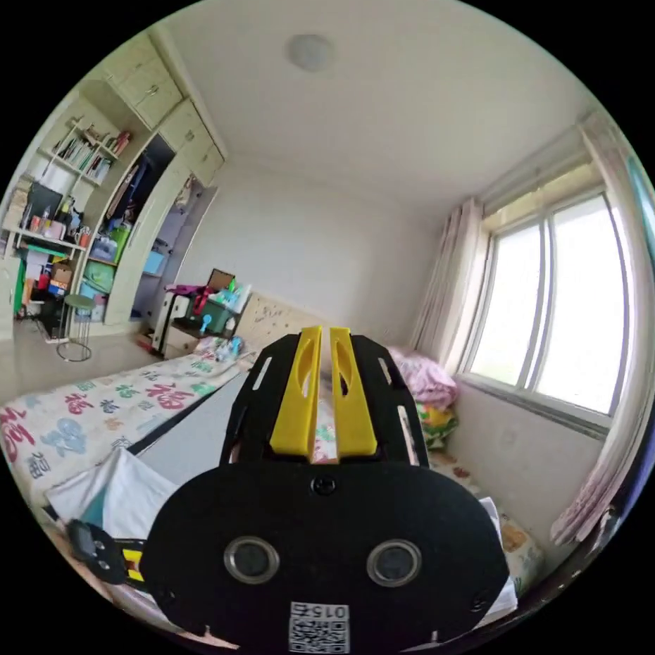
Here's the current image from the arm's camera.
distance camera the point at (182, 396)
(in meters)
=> 0.745 m.
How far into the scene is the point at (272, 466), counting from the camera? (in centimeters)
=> 4.7 cm.
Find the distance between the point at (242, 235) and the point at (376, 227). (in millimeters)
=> 1735 mm.
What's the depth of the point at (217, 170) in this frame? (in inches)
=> 87.4 in.
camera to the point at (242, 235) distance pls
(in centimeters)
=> 228.5 cm.
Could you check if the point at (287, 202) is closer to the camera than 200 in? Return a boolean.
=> True
